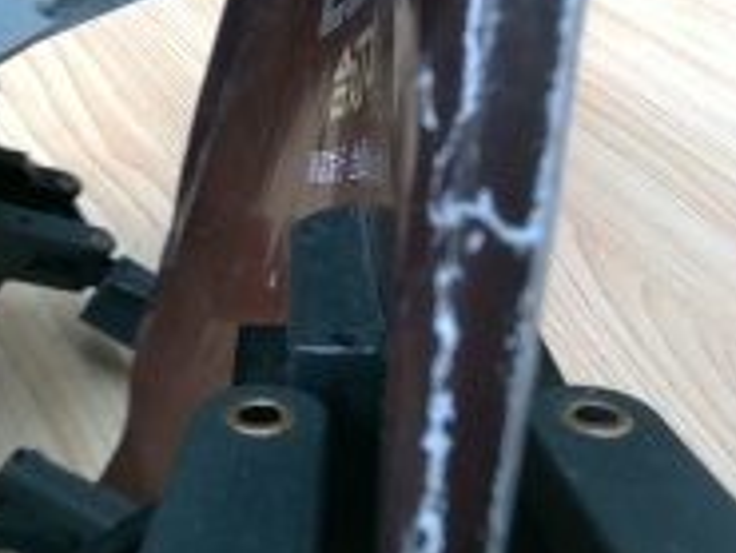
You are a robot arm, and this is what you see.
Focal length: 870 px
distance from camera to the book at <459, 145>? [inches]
2.1
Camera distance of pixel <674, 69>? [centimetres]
34.8
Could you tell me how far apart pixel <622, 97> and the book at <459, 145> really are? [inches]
12.1
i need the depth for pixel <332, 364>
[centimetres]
8.2
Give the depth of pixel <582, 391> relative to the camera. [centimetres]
7.7
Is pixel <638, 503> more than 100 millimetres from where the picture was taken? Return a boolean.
false
